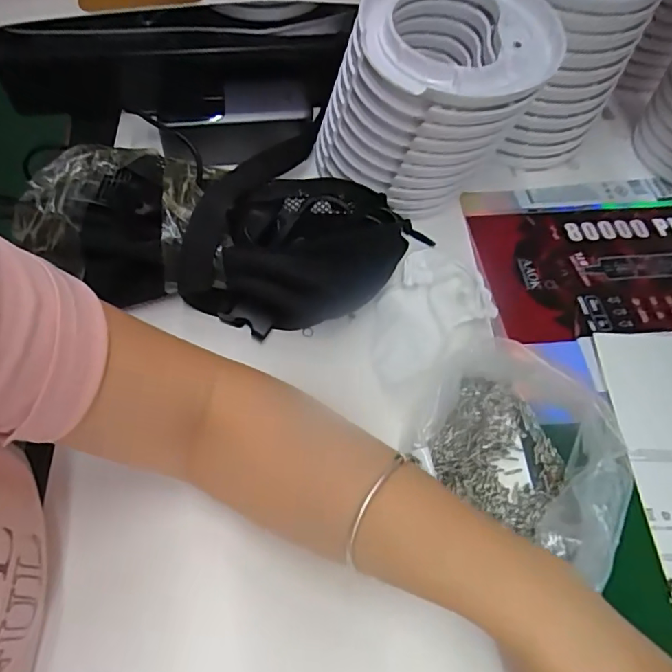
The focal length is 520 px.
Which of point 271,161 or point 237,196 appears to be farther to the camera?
point 271,161

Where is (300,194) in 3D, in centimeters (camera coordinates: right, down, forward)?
(-2.8, -10.1, 36.2)

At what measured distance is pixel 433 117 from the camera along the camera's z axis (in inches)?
13.40

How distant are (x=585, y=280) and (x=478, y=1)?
0.750 feet

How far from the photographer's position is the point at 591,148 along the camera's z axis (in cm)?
52.0

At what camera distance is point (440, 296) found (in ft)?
1.283

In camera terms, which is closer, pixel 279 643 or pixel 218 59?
pixel 279 643

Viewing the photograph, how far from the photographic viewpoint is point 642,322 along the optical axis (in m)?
0.434

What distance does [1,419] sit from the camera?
204 mm

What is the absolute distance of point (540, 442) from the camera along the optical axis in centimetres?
36.8

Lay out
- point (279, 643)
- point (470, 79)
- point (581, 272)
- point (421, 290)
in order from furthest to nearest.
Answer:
point (581, 272), point (421, 290), point (470, 79), point (279, 643)

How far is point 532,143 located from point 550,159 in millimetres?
33

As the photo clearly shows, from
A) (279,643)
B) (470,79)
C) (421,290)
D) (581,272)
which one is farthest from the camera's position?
(581,272)

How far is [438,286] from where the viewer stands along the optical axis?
0.390 metres

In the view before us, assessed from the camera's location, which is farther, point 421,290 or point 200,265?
point 421,290

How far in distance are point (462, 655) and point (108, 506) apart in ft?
0.709

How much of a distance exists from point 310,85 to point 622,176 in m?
0.299

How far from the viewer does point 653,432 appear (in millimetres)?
392

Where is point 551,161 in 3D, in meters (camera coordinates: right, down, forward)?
(0.193, -0.163, 0.502)

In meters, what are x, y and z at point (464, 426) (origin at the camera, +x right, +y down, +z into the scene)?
(0.080, 0.058, 0.357)

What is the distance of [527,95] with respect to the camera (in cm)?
33.5

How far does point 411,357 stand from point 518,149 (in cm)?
24.4

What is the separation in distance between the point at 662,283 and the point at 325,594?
359 millimetres
